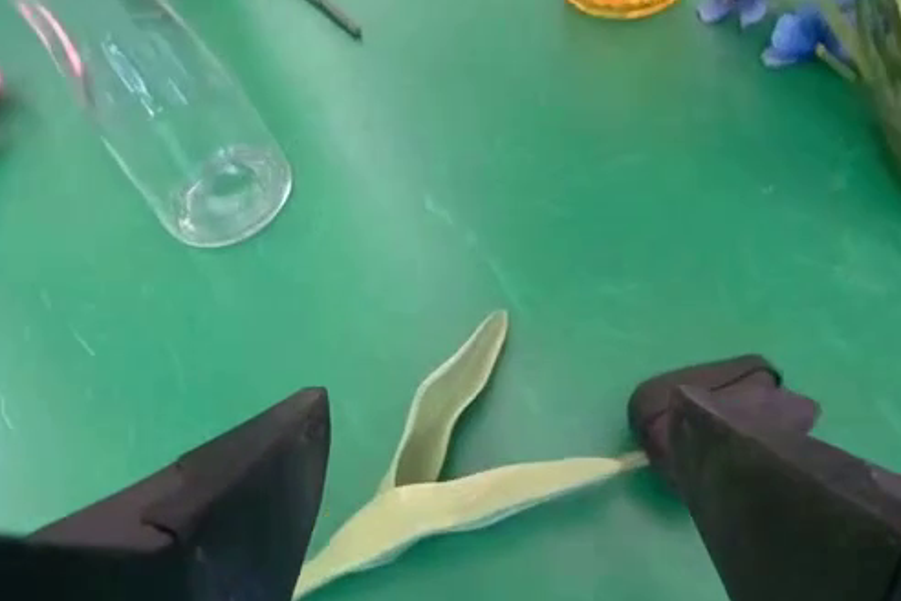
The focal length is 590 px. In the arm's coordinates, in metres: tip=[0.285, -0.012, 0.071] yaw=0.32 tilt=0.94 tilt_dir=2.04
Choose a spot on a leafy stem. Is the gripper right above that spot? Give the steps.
Leafy stem: pixel (447, 484)
Going straight down, the gripper lands at: (527, 495)
Offset right in the picture ≈ -0.022 m
Offset up in the picture ≈ 0.004 m
Picture right, in the arm's axes = (cos(yaw), sin(yaw)) = (cos(0.32), sin(0.32)) = (0.949, 0.315)
Picture up, in the arm's axes = (-sin(yaw), cos(yaw)) = (-0.315, 0.949)
Move = offset right * picture right + offset up * picture up = -0.022 * (0.949, 0.315) + 0.004 * (-0.315, 0.949) = (-0.022, -0.003) m
New position = tip + move = (0.285, -0.012) + (-0.022, -0.003) = (0.263, -0.015) m
Distance to move = sqrt((-0.022)^2 + (-0.003)^2) = 0.022 m
Lined up (within 0.02 m)? 0.022 >= 0.02, so no
